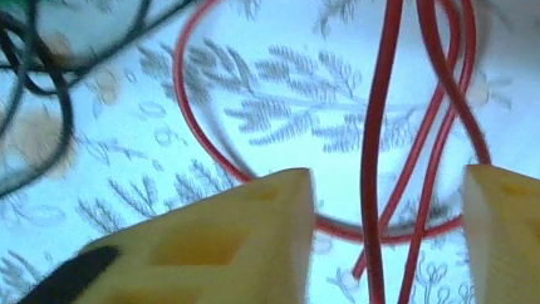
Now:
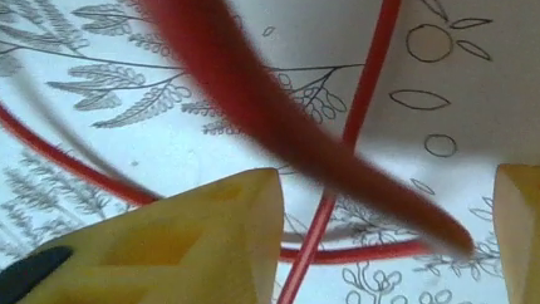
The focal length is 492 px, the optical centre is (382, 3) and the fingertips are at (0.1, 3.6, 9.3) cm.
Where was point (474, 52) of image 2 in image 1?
[500, 102]
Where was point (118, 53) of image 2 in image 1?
[277, 92]
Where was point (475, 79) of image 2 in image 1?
[501, 119]
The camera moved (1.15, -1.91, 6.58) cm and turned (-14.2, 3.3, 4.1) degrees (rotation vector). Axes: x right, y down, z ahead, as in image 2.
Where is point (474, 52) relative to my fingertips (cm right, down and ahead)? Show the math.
In image 1: (500, 102)
Lens distortion: small
Without the rotation = (500, 102) rotated by (14.2, -3.3, -4.1) degrees = (471, -29)
Disparity in y = -29 − 52 = -81 px
Pixels from centre = -29 − 3 = -32 px
Depth = (focal length × move down − pixels from centre × move ahead) / disparity = (492 × (-1.91) − (-32) × 6.58) / (-81) = (-939.72 − (-210.56)) / (-81) = -729.16 / (-81) = 9.0 cm
Right of the camera = (x − centre x) × depth / focal length = (474 − 382) × 9.0 / 492 = 1.7 cm
Down from the camera = (y − centre y) × depth / focal length = (52 − 3) × 9.0 / 492 = 0.9 cm
From the fingertips = (right, down, depth) − fingertips = (1.7, 0.9, 9.0) − (0.1, 3.6, 9.3) = (1.6, -2.7, -0.3) cm
Between the fingers? no
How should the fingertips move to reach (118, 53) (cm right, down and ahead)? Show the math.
In image 1: (277, 92)
Lens distortion: small
Without the rotation = (277, 92) rotated by (14.2, -3.3, -4.1) degrees = (251, -22)
Disparity in x = 251 − 118 = 133 px
Pixels from centre = 251 − 382 = -131 px
Depth = (focal length × move right − pixels from centre × move ahead) / disparity = (492 × 1.15 − (-131) × 6.58) / 133 = (565.8 − (-861.98)) / 133 = 1427.78 / 133 = 10.7 cm
Right of the camera = (x − centre x) × depth / focal length = (118 − 382) × 10.7 / 492 = -5.7 cm
Down from the camera = (y − centre y) × depth / focal length = (53 − 3) × 10.7 / 492 = 1.1 cm
From the fingertips = (right, down, depth) − fingertips = (-5.7, 1.1, 10.7) − (0.1, 3.6, 9.3) = (-5.8, -2.5, 1.4) cm
Between the fingers? no
